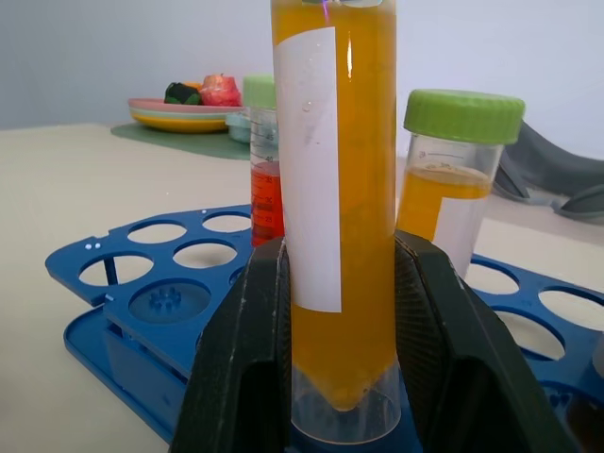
The yellow tube near <334, 190> lies at roughly 0.08 meters from the camera.
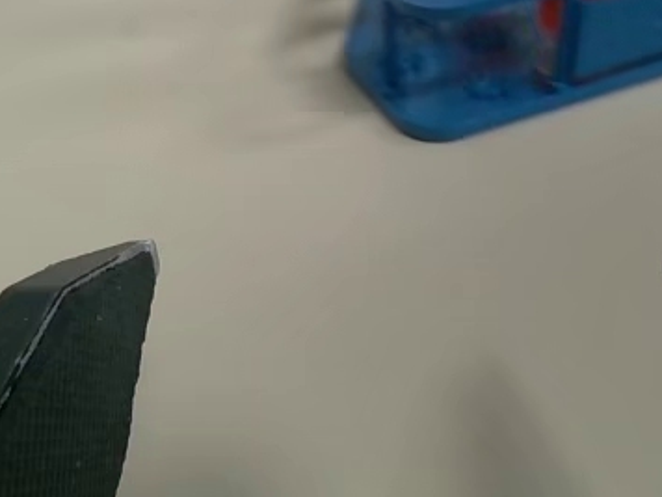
The rack near <644, 34> lies at roughly 0.23 meters from the camera.
